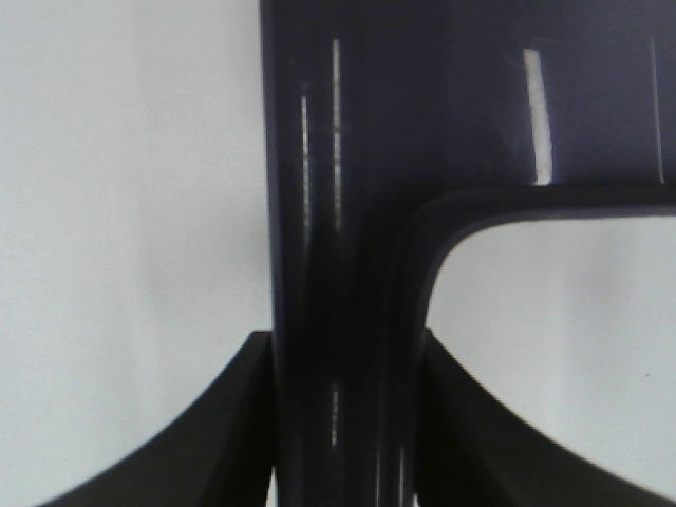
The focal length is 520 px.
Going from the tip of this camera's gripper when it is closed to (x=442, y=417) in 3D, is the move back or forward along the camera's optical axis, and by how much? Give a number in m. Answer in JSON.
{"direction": "back", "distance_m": 0.035}

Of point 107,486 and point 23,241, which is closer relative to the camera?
point 107,486

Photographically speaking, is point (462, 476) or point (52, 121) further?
point (52, 121)

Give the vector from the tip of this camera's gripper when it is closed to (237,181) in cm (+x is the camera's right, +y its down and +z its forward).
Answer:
(-3.6, -5.0, 6.8)

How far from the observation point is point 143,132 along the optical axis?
0.605ft

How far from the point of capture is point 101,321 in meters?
0.20

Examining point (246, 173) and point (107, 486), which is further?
point (246, 173)

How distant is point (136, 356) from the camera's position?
201 mm

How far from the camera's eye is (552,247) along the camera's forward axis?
0.20 m

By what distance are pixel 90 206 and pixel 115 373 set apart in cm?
6.5

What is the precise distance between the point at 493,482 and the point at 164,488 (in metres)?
0.04

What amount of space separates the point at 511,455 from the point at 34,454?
0.21 meters

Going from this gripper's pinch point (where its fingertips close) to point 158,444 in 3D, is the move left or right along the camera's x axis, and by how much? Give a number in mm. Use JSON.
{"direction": "left", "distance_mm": 25}

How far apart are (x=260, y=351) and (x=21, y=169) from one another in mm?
133

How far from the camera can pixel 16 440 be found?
0.21 metres

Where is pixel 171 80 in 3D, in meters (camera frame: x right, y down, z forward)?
(-0.057, -0.052, 0.181)

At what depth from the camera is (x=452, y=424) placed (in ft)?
0.26

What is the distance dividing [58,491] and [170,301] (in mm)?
92

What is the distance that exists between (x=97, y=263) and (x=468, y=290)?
0.14 m

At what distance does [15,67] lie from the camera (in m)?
0.18

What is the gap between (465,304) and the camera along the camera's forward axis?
0.20 m

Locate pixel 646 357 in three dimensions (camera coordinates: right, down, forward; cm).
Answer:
(12.4, 5.1, 21.0)

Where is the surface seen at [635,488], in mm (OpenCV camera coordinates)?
(36, 31, 62)

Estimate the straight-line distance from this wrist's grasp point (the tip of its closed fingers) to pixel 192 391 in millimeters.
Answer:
105

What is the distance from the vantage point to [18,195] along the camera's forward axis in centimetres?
18.7
